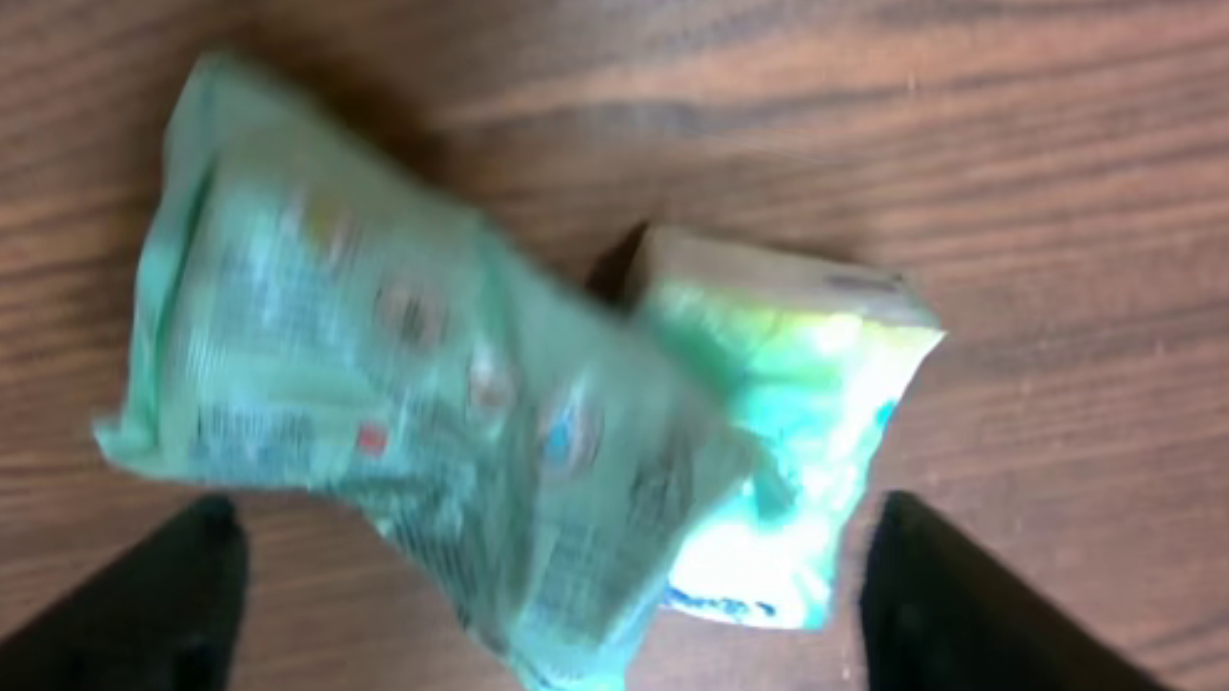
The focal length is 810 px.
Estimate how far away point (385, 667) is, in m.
0.200
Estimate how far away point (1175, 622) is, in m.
0.200
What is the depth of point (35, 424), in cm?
17.3
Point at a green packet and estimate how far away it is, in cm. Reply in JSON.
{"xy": [375, 370], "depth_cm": 12.9}
